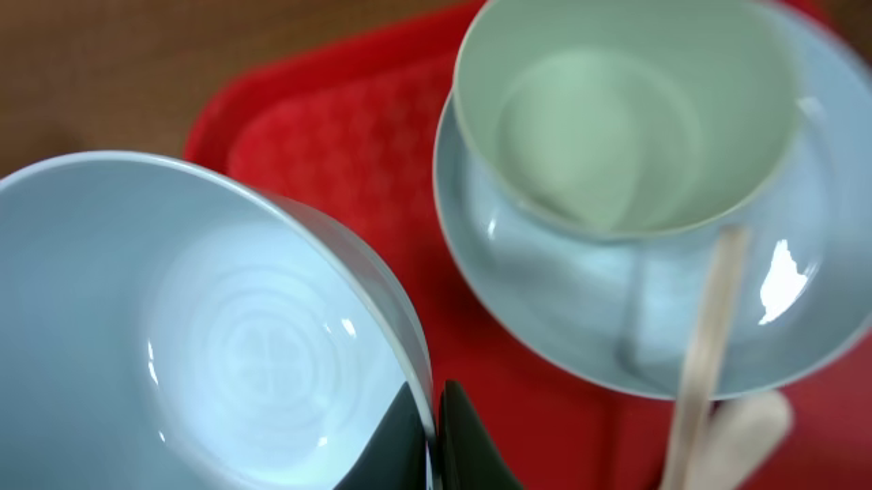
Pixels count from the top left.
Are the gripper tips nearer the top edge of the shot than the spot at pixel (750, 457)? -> yes
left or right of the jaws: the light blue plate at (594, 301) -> right
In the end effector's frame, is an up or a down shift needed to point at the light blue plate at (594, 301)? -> down
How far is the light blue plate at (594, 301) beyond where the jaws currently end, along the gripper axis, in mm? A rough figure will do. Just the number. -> 84
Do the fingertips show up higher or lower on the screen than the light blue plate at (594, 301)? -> lower
